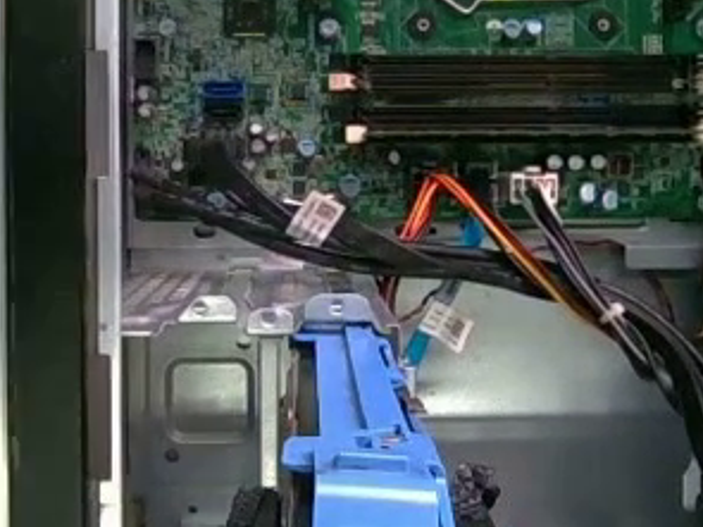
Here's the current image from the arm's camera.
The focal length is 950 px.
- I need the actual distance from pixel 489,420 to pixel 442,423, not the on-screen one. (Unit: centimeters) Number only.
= 2.1
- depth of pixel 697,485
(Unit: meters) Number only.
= 0.364
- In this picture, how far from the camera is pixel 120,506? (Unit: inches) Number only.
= 9.6
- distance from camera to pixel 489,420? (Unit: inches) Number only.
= 16.5
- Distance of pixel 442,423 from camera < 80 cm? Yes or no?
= Yes
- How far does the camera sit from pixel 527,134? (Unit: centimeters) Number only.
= 38.1
